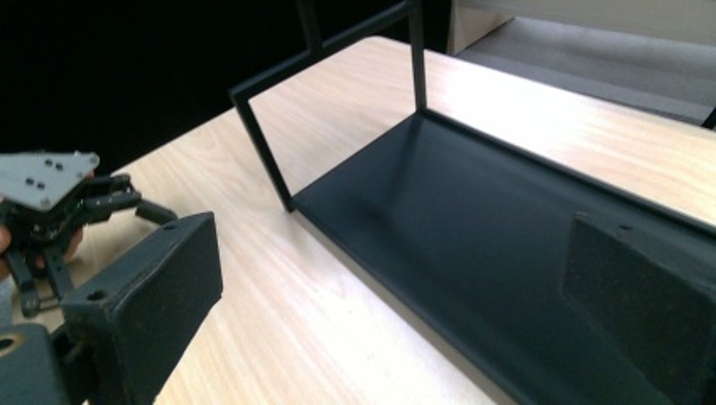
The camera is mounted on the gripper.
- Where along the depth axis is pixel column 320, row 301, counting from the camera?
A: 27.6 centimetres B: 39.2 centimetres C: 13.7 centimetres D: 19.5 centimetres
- A
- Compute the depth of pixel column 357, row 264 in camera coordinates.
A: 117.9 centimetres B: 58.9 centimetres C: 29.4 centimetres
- C
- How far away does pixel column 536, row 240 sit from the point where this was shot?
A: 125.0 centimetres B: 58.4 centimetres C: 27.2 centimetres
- C
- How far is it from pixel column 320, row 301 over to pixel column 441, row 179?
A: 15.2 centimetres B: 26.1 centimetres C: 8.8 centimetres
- A
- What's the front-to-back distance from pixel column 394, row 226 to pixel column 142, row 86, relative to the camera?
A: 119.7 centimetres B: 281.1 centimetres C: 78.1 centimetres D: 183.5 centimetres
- C
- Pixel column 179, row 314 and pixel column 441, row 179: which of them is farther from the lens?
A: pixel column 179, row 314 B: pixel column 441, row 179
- B
